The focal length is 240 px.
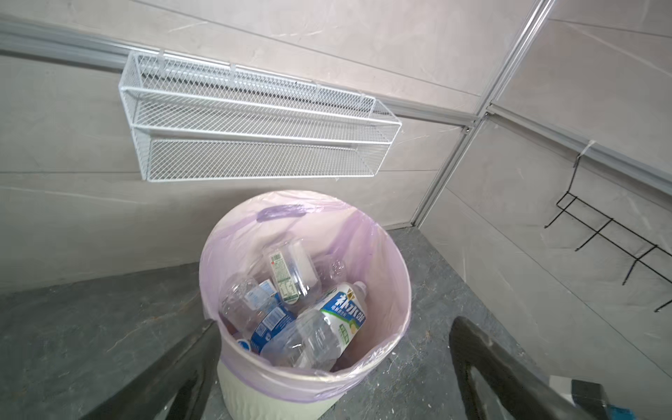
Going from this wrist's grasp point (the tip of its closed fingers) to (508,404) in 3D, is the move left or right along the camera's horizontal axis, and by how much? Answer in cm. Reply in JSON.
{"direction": "right", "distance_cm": 4.7}

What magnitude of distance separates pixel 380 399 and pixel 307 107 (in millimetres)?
560

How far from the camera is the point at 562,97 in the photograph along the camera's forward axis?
589 millimetres

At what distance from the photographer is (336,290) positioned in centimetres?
34.8

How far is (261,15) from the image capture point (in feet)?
1.226

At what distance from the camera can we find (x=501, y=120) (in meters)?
0.709

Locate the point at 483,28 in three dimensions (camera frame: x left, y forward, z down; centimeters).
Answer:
(-36.3, 57.6, -38.9)

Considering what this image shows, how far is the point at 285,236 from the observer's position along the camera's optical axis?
1.405 ft

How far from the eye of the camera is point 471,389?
0.080m

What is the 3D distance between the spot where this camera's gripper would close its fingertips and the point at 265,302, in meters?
0.303

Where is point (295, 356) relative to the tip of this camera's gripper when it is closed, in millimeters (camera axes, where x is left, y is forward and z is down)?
(49, 193, 129)

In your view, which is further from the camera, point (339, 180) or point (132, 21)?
point (339, 180)

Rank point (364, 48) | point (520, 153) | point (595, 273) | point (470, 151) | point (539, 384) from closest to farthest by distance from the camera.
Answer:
point (539, 384) < point (364, 48) < point (595, 273) < point (520, 153) < point (470, 151)

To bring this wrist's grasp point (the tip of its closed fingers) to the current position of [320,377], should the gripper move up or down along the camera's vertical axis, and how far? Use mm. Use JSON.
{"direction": "down", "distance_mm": 90}

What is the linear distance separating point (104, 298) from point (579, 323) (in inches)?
42.79

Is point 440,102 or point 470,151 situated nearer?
point 440,102

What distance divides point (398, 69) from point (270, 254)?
46.6 centimetres

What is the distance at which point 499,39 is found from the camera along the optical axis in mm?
617

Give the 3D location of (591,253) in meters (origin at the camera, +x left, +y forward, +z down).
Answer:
(-0.617, 0.566, 0.124)

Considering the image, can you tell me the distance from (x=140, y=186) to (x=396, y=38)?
0.580m

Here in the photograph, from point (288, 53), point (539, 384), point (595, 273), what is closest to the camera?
point (539, 384)

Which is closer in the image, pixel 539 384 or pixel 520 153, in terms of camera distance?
pixel 539 384

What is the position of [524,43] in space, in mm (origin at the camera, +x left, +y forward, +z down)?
(-510, 633, -391)

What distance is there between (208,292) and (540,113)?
2.754ft

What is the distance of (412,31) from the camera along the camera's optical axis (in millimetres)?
499

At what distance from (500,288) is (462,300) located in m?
0.138

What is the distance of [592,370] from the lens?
58.2cm
